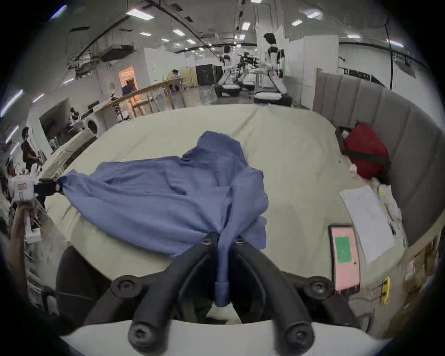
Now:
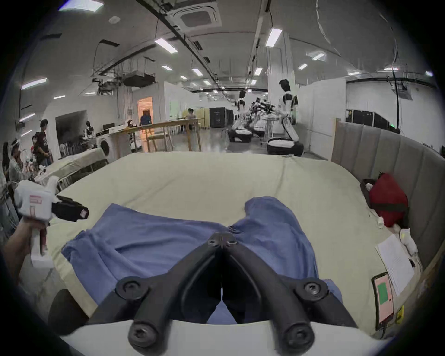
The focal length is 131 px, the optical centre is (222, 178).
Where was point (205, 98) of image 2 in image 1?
[191, 57]
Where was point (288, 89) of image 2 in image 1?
[274, 42]
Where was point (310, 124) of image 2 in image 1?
[301, 78]
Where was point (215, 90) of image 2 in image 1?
[201, 48]
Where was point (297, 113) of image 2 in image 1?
[286, 67]
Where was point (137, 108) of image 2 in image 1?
[119, 80]
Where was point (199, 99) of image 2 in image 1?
[185, 58]
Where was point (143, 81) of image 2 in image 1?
[121, 53]
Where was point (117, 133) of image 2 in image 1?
[101, 110]
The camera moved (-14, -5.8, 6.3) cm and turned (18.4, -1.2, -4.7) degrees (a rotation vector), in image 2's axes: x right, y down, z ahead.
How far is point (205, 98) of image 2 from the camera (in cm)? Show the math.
Match in image 1: (191, 57)
Lens distortion: too large to triangulate
Estimated depth ≈ 735.7 cm
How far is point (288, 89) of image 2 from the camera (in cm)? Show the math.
Match in image 1: (274, 42)
Lens distortion: too large to triangulate
Estimated depth ≈ 184.7 cm
